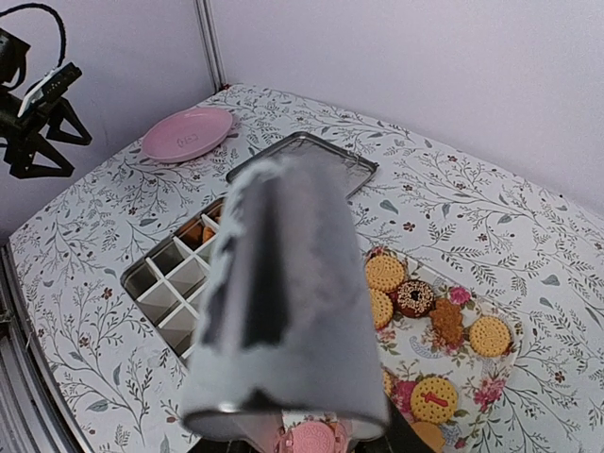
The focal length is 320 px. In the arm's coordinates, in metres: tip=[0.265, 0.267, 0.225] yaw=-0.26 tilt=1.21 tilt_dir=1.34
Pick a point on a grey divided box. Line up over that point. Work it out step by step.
Grey divided box: pixel (164, 282)
Going straight down, the gripper lands at: (328, 442)
Gap right in the image ≈ -0.168 m
Gap up in the image ≈ 0.155 m
Image right, in the arm's axes = (cos(yaw), sin(yaw)) = (cos(-0.26), sin(-0.26)) = (0.966, -0.257)
Image up, in the arm's axes = (-sin(yaw), cos(yaw)) = (0.257, 0.966)
Move = gap right × image right + gap up × image up = -0.168 × (0.966, -0.257) + 0.155 × (0.257, 0.966) = (-0.122, 0.193) m
Goal = tip + move = (0.265, 0.267) + (-0.122, 0.193) = (0.143, 0.460) m
Distance to move = √((-0.122)² + 0.193²) = 0.228 m
Lined up before moving (within 0.02 m)? 0.228 ≥ 0.02, so no
